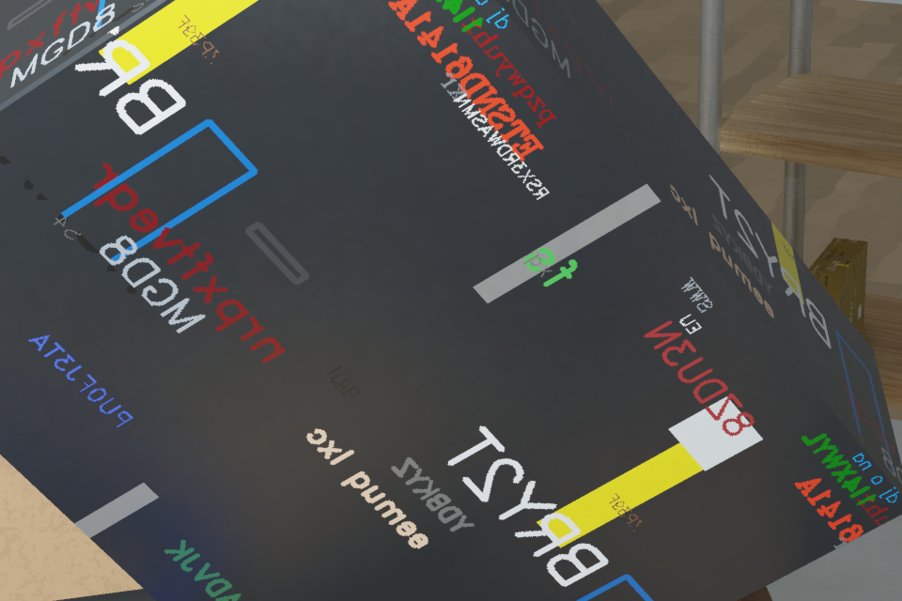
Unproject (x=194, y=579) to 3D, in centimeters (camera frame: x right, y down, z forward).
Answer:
(-5.7, 6.2, 60.7)

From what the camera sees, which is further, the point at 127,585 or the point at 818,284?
the point at 127,585

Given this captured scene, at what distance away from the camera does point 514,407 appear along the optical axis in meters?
0.580

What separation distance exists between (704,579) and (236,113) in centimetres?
15.9

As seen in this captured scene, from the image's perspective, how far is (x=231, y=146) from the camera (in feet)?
1.772

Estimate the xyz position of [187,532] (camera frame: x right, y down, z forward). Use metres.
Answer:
(-0.058, 0.051, 0.599)

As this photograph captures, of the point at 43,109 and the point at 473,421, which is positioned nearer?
the point at 43,109

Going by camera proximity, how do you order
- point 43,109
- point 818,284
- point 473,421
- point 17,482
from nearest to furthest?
point 43,109, point 473,421, point 818,284, point 17,482

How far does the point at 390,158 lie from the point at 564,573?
0.117 m

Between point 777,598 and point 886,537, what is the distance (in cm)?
6.4

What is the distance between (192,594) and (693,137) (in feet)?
0.494

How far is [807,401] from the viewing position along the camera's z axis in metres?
0.581

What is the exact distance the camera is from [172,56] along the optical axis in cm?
52.8

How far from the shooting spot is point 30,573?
0.787 meters

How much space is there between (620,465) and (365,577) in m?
0.064

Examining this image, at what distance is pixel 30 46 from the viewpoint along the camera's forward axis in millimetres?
546

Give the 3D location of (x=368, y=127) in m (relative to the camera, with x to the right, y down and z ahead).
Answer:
(-0.016, -0.034, 0.538)

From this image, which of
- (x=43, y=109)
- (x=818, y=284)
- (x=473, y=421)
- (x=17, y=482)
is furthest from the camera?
(x=17, y=482)

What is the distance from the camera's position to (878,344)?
2.072m

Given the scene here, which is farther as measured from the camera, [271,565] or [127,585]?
[127,585]

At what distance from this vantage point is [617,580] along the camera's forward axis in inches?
24.01

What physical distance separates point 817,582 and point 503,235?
404 mm

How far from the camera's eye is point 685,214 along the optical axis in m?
0.561
